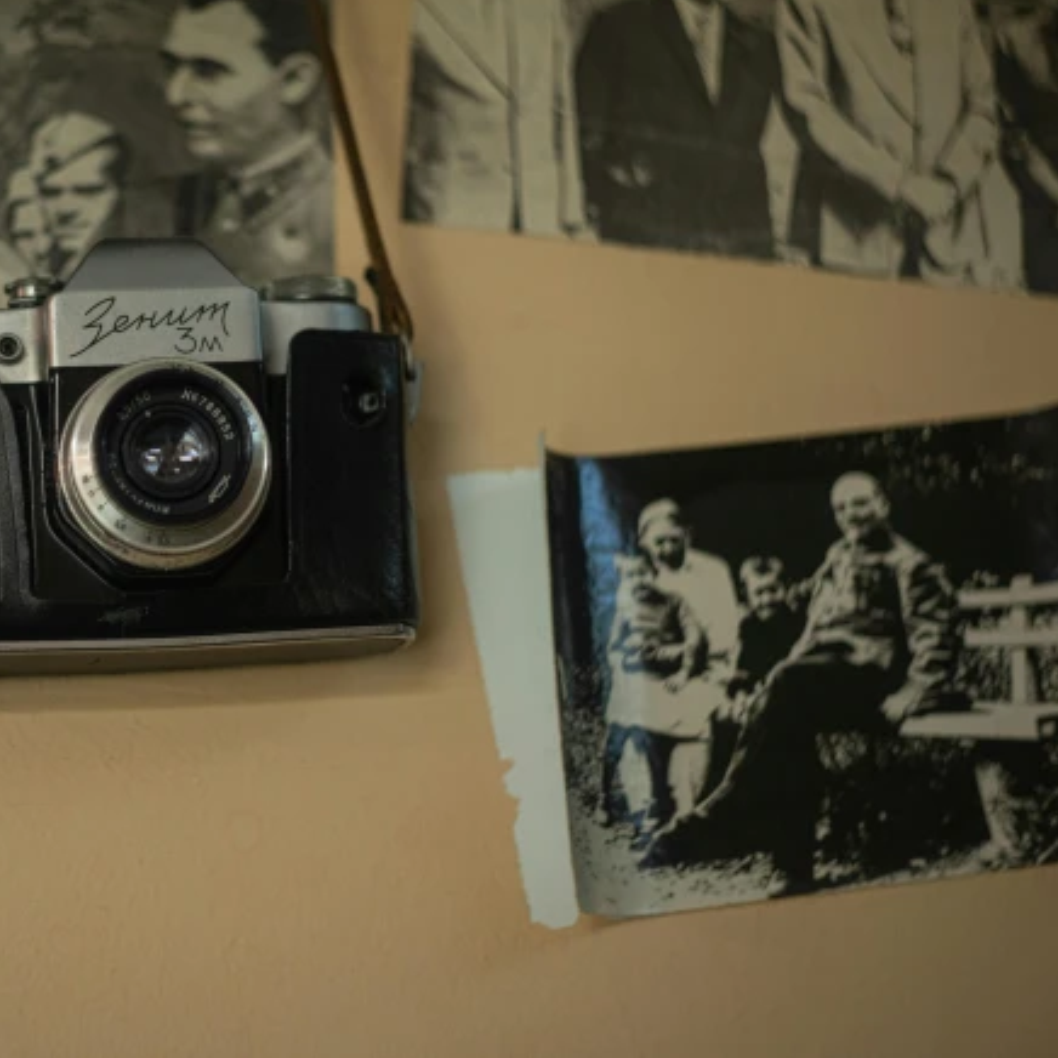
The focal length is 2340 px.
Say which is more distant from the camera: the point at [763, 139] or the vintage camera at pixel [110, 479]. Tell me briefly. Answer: Probably the point at [763, 139].
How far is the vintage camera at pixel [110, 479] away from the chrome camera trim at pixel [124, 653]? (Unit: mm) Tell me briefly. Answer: About 43 mm apart.
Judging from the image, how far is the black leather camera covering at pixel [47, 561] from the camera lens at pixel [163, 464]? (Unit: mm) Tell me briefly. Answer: They're about 34 mm apart.
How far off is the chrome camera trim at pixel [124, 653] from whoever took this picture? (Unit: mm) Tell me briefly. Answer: Roughly 535 mm.
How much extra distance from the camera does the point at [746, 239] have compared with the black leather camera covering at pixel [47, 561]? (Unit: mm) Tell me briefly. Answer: Depth difference is 83 mm.
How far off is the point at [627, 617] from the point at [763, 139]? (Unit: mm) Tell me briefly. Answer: That's roughly 135 mm.
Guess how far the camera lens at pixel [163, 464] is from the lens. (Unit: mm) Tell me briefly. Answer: About 524 mm.
